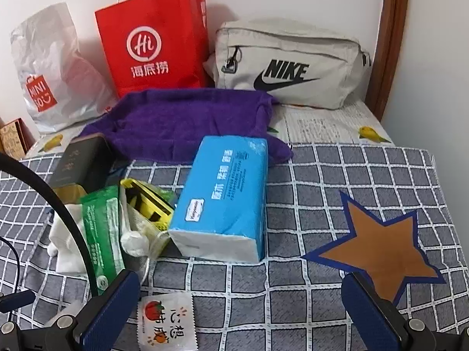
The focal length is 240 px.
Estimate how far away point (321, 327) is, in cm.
20.1
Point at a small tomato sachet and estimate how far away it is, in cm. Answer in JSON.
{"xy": [167, 323], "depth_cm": 21.0}
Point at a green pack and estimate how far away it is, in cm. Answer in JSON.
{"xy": [103, 234], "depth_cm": 22.6}
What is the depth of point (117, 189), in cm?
24.0
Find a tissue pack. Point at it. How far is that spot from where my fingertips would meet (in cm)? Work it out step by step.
Where the fingertips would meet: pixel (243, 269), depth ≈ 12.9 cm
Tissue pack: pixel (224, 200), depth ≈ 23.8 cm
Ahead = object depth − fingertip depth = 23.8 − 12.9 = 10.9 cm
Right of the fingertips ≈ -1.7 cm
Down from the fingertips ≈ -4.1 cm
Distance = √(ahead² + right² + down²) = √(10.9² + (-1.7)² + (-4.1)²) = 11.8 cm
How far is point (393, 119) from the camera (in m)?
0.568
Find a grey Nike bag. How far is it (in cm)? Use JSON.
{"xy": [290, 61], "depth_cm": 42.2}
